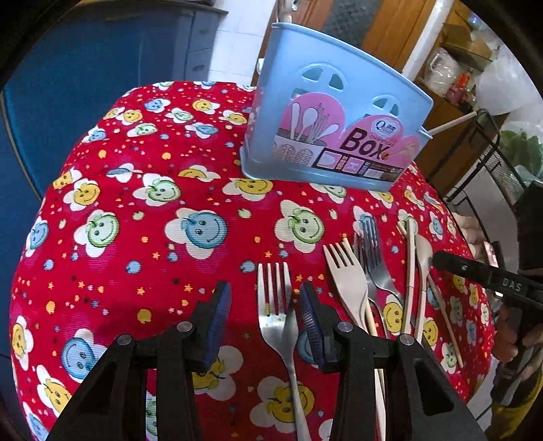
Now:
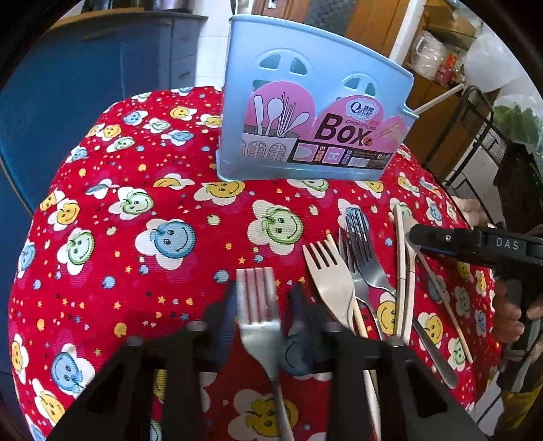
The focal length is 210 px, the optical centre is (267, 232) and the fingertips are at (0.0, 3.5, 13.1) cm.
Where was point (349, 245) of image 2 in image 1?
[362, 249]
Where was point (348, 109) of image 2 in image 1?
[373, 126]
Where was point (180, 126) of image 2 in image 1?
[203, 119]
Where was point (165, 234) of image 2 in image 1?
[196, 224]
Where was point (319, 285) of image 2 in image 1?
[338, 282]
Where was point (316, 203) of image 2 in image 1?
[335, 207]
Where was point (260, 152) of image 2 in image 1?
[288, 155]
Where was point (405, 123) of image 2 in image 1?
[419, 142]
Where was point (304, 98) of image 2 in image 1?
[337, 111]
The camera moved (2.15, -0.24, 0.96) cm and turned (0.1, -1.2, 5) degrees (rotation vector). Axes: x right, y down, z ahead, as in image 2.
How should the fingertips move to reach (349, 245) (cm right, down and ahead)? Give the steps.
Same point in image 1: (362, 249)
Lens distortion: too large to triangulate
Depth by eye ≈ 15.4 cm
Right of the camera ≈ 6.4 cm
Down from the camera ≈ 1.0 cm
Offset = (right, down, depth) - fingertips = (6.4, 1.0, 15.4) - (0.0, 3.5, 13.1) = (6.4, -2.5, 2.3) cm
Between the fingers? no
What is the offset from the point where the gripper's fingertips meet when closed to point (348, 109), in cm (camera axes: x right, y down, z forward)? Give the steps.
Same point in image 1: (373, 126)
Lens distortion: too large to triangulate
Depth by eye ≈ 13.2 cm
Right of the camera ≈ 6.2 cm
Down from the camera ≈ -9.4 cm
Offset = (right, down, depth) - fingertips = (6.2, -9.4, 13.2) - (0.0, 3.5, 13.1) = (6.2, -12.9, 0.1) cm
Between the fingers? no
